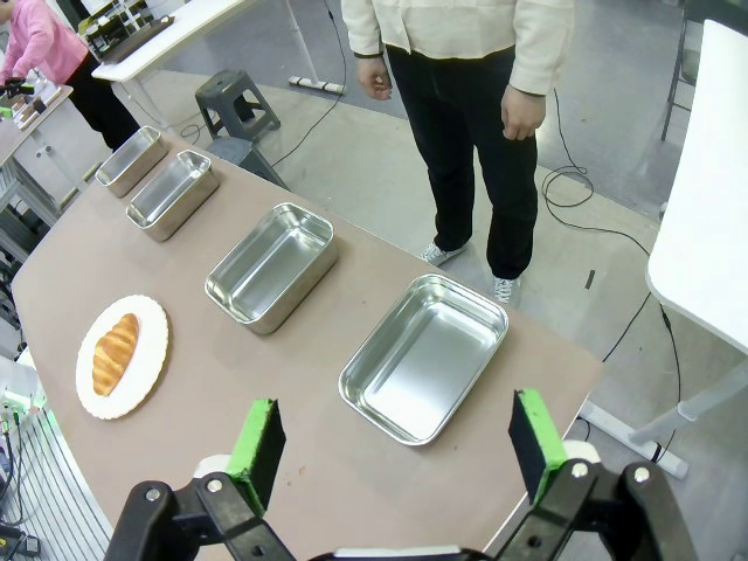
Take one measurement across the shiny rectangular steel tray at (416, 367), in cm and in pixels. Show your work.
Actual size ≈ 13.0 cm
Opposite edges: (380, 323), (469, 388)
Apparent size = √((469 − 380)² + (388 − 323)²) = 110 px
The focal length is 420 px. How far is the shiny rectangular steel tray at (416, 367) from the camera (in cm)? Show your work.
Depth = focal length × actual size / apparent size = 420 × 13.0 / 110 = 49.6 cm
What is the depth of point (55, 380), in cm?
62.8
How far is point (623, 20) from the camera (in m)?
2.396
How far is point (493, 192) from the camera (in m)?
1.117
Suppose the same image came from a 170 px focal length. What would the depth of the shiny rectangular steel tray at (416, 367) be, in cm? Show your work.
Depth = focal length × actual size / apparent size = 170 × 13.0 / 110 = 20.1 cm
